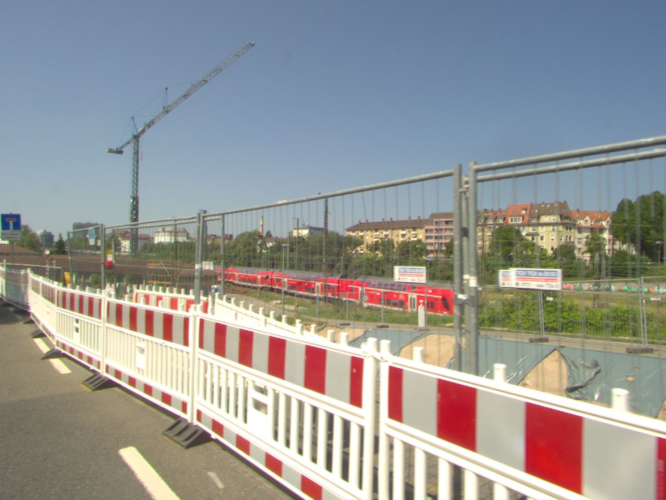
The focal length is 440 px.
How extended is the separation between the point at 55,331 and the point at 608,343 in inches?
553

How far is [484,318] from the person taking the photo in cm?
2417

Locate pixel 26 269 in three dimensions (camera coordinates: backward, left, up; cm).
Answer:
(-1099, 774, -48)

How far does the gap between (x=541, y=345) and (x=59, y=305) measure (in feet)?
43.7

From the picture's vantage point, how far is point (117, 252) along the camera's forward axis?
6.92 metres

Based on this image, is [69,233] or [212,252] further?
[69,233]

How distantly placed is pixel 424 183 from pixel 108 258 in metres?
6.54

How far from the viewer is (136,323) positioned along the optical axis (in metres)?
4.72

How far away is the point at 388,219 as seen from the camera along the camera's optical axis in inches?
108

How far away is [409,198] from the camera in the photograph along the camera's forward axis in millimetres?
2543

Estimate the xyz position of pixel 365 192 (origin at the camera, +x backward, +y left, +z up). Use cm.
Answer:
(-290, -21, 36)

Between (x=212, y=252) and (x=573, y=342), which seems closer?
(x=212, y=252)

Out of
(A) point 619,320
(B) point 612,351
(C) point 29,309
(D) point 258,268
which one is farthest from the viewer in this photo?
(A) point 619,320

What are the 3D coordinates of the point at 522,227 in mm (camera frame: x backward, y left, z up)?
(-2280, -975, 112)

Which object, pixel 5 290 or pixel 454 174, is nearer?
pixel 454 174

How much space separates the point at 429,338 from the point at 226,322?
50.9 feet

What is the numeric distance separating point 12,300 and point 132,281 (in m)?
8.75

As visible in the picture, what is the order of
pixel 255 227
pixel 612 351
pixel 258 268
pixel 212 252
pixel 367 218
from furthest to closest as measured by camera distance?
pixel 612 351 > pixel 212 252 > pixel 255 227 > pixel 258 268 > pixel 367 218

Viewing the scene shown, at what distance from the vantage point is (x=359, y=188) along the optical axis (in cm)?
288

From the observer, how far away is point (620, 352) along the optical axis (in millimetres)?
12381

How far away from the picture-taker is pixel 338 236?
313 centimetres

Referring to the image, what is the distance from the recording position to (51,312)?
750 centimetres

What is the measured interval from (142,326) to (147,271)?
65.6m
